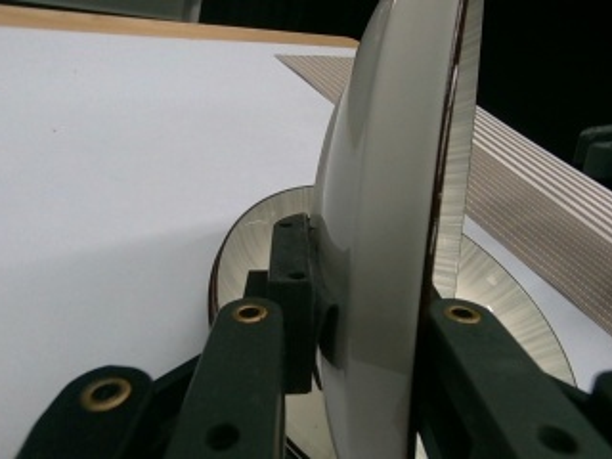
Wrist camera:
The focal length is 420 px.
Query: Between the surface at [324, 314] and the surface at [169, 287], which is nearer the lens?
Result: surface at [324, 314]
Query: is the surface at [199, 299] closer than 10 centimetres to the camera
Answer yes or no.
Result: No
Query: Camera distance of the surface at [408, 81]? Answer in centimeters.
Result: 6.7
Query: Am I right that the surface at [458, 370] is closer to the camera than the surface at [6, 312], or not? Answer yes or no.
Result: Yes
Query: distance camera the surface at [67, 375]
Answer in centimeters.
Result: 16.1
Query: Calculate the distance from the surface at [67, 375] to the surface at [169, 287]. Answer in centimeters.
Result: 6.1
Query: Next, the distance between the surface at [6, 312] and the surface at [408, 81]. Answer in centimeters.
Result: 18.6
